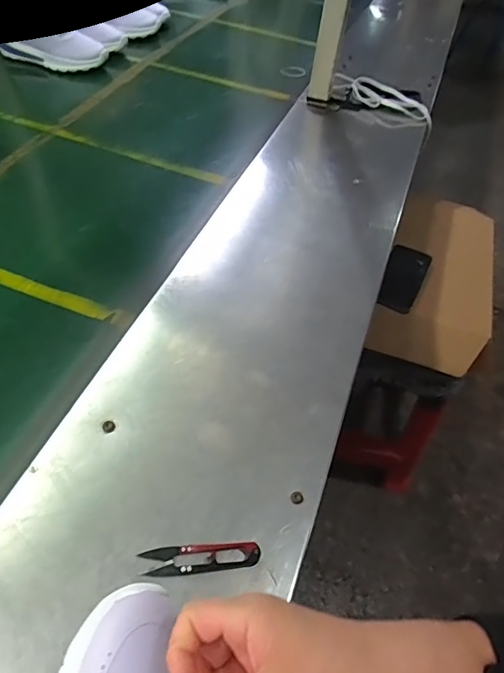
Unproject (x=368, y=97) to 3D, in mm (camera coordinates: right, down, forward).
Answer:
(228, -468, 910)

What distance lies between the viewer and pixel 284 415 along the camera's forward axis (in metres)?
0.487

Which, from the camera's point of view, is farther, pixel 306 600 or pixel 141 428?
pixel 306 600

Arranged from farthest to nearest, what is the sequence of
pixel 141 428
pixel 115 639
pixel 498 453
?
pixel 498 453 → pixel 141 428 → pixel 115 639

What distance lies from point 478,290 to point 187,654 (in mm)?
733

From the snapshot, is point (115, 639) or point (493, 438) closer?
point (115, 639)

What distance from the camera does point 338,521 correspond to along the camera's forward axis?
1.148m

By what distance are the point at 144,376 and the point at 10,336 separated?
0.182 m

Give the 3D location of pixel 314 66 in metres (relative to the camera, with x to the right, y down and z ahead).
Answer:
(0.116, -0.499, 0.859)

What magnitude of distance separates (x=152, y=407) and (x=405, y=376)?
1.833 feet

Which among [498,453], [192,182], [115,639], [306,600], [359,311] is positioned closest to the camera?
[115,639]

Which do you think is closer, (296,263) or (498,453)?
(296,263)

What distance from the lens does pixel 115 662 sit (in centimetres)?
27.3

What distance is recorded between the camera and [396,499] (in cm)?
116.0

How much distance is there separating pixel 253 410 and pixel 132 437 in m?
0.126

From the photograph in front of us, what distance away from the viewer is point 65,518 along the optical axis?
0.410 metres

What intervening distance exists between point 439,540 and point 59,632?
98.2cm

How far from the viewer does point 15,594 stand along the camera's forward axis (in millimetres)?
371

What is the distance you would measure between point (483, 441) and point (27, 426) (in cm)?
114.9

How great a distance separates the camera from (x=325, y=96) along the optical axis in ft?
2.928

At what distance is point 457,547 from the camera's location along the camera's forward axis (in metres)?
1.081

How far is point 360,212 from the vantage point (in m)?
0.703

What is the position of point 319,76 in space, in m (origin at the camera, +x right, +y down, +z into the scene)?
(0.126, -0.484, 0.865)
